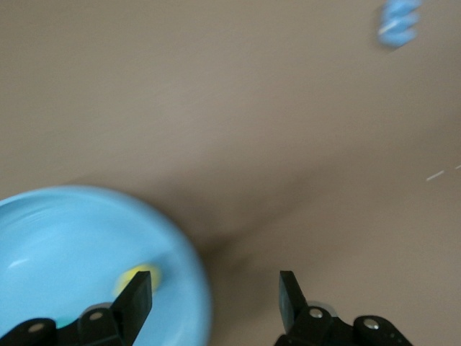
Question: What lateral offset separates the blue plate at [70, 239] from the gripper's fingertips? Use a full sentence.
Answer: The lateral shift required before the jaws line up with the blue plate at [70, 239] is 11.5 cm to the left.

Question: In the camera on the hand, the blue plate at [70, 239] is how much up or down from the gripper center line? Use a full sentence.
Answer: Aligning the fingers with the blue plate at [70, 239], as seen in the wrist camera, takes a vertical move of 0.8 cm up.

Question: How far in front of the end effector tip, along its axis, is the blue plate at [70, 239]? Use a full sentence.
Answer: Ignoring sideways offset, the blue plate at [70, 239] is ahead of the fingertips along the tool axis by 5.2 cm.

